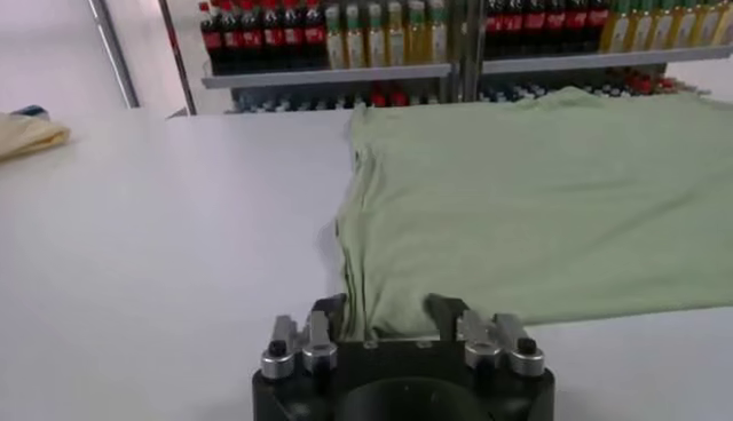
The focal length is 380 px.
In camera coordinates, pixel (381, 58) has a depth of 1.335m.
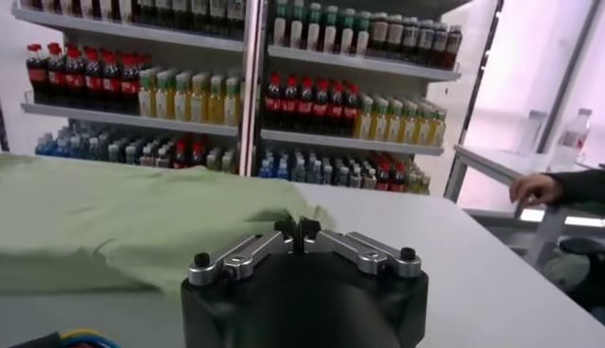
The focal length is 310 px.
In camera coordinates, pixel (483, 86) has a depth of 2.023m.
